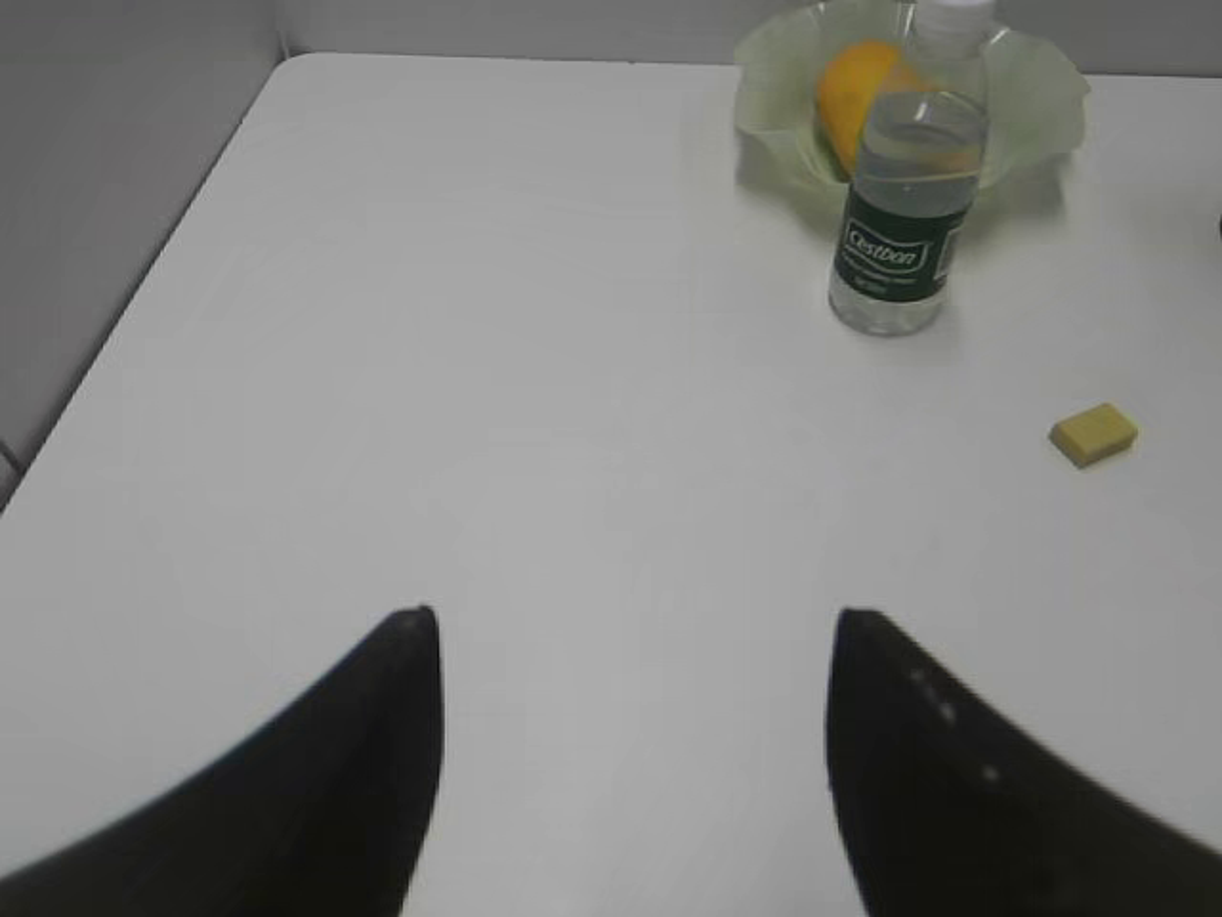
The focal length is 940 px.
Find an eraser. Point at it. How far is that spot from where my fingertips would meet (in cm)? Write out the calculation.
Where the fingertips would meet: pixel (628, 671), depth ≈ 12.0 cm
Eraser: pixel (1093, 432), depth ≈ 43.4 cm
Ahead = object depth − fingertip depth = 43.4 − 12.0 = 31.4 cm
Right of the fingertips ≈ 21.9 cm
Down from the fingertips ≈ -2.8 cm
Distance = √(ahead² + right² + down²) = √(31.4² + 21.9² + (-2.8)²) = 38.4 cm
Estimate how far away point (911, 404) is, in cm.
46.3
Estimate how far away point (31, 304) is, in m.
0.450
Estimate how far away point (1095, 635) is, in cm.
37.8
